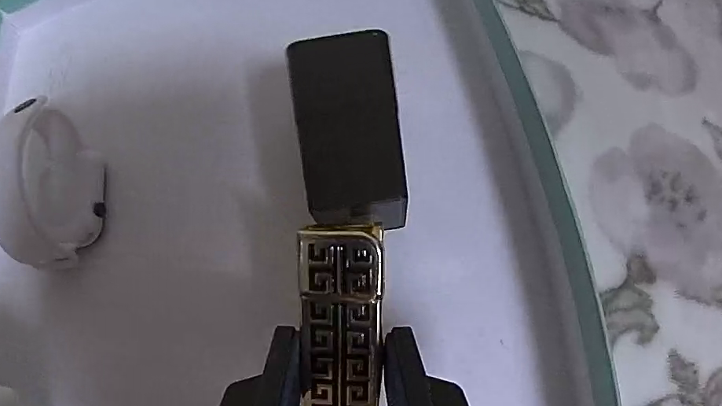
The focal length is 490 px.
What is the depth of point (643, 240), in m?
0.15
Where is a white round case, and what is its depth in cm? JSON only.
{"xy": [42, 195], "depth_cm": 14.5}
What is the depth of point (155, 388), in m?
0.15
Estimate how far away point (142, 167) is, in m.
0.18
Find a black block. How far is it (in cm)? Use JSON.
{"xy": [348, 124], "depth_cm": 12.9}
